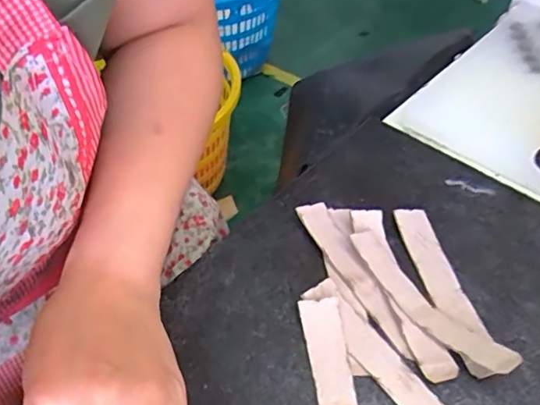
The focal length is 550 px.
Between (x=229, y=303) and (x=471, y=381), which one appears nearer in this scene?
(x=471, y=381)

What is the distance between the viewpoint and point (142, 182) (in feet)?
0.97

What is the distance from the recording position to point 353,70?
22.94 inches

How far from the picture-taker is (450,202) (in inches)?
15.11

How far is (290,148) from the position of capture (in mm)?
599

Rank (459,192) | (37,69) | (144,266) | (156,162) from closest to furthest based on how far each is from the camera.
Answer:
(37,69), (144,266), (156,162), (459,192)

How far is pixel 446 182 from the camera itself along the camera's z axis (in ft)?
1.29

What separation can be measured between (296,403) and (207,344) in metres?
0.06

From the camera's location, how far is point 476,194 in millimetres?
389

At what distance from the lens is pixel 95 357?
0.724ft

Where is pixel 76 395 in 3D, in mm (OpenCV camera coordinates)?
(-76, 76, 206)

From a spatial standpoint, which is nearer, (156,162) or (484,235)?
(156,162)

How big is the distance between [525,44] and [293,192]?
0.867 feet

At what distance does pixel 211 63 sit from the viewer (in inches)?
14.14

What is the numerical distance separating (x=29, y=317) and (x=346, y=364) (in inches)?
7.34

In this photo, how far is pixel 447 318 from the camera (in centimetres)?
31.6

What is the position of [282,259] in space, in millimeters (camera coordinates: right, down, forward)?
(8, 37, 351)

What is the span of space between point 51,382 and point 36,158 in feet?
0.29

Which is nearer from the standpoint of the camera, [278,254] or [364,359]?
[364,359]

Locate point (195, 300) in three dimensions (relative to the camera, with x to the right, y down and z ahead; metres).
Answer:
(-0.046, 0.060, 0.327)

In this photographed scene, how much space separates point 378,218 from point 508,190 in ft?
0.32

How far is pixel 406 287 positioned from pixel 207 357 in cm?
12.5

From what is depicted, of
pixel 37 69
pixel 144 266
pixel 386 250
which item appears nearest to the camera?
pixel 37 69
